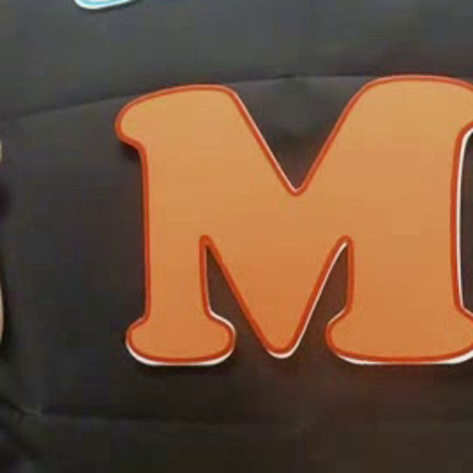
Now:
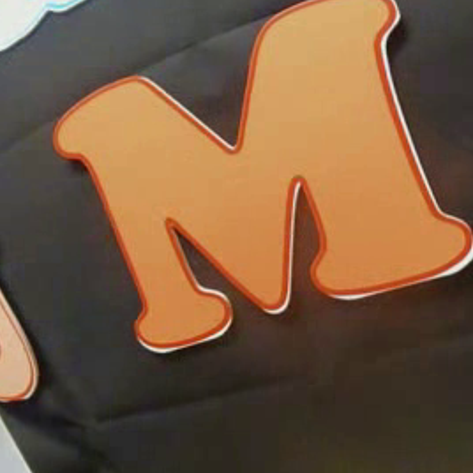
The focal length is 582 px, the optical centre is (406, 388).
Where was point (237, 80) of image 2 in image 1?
[322, 127]
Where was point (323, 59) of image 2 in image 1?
[408, 135]
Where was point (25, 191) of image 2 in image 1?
[60, 158]
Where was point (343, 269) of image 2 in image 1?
[357, 334]
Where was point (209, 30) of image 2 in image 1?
[310, 68]
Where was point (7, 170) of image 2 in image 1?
[50, 130]
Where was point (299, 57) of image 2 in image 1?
[386, 125]
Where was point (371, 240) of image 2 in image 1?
[392, 315]
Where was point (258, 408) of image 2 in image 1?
[219, 442]
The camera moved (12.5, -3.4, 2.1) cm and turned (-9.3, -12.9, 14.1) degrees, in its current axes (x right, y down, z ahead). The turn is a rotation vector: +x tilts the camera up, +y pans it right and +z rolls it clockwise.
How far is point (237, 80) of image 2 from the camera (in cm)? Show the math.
In image 1: (322, 127)
Lens distortion: too large to triangulate
Depth by eye ≈ 54.0 cm
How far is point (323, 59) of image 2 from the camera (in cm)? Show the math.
In image 1: (408, 135)
Lens distortion: too large to triangulate
Depth by eye ≈ 51.4 cm
